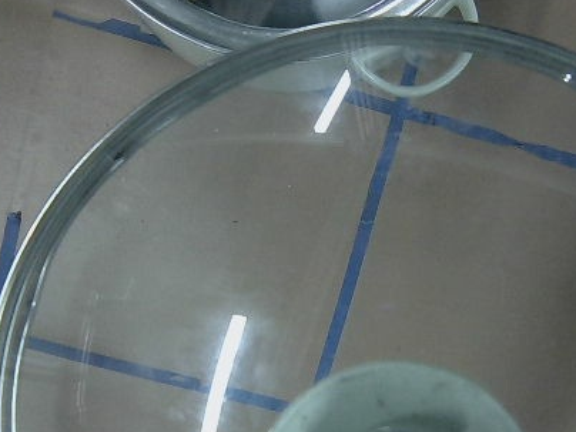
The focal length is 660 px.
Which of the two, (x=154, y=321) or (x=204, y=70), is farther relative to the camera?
(x=154, y=321)

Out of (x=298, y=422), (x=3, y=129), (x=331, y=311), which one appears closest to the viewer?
(x=298, y=422)

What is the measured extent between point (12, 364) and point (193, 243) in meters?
0.232

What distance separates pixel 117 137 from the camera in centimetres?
20.4

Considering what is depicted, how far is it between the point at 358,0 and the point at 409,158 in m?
0.110

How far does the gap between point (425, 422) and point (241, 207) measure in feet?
0.939

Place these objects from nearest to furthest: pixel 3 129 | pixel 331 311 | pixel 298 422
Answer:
pixel 298 422 → pixel 331 311 → pixel 3 129

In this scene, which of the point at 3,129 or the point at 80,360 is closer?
the point at 80,360

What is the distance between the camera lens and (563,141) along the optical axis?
45.2 cm

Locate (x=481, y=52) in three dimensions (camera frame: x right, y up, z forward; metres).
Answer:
(0.059, 0.050, 0.201)

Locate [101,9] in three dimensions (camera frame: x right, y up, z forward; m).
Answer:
(-0.127, 0.141, 0.478)

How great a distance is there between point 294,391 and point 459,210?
0.572 ft

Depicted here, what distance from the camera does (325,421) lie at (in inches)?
6.20

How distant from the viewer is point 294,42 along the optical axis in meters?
0.205

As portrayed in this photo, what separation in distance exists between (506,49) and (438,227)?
28.4 cm

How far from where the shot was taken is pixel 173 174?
397mm

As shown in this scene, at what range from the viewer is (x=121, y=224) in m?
0.405

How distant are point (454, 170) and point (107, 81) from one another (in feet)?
0.824

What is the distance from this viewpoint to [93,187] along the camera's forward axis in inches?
8.02

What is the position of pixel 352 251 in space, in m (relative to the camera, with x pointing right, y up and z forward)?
(0.046, -0.025, 0.461)

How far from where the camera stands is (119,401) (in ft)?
1.426

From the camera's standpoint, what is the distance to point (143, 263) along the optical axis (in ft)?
1.382

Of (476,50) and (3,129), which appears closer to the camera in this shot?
(476,50)
